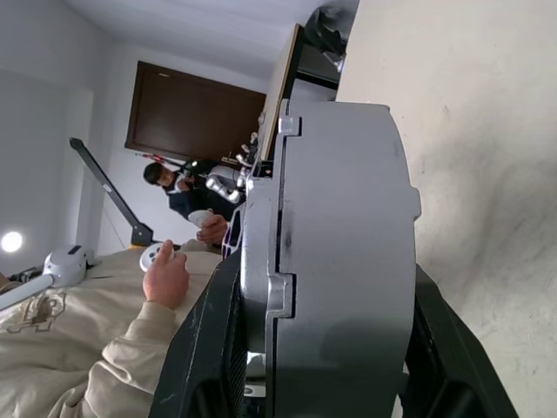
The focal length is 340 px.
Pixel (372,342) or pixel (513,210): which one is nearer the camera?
pixel (372,342)

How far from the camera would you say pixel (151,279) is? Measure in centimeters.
57.5 cm

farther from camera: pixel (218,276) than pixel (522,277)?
no

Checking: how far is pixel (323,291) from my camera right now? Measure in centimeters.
6.4 cm

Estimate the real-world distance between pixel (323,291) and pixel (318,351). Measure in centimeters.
1.1 cm

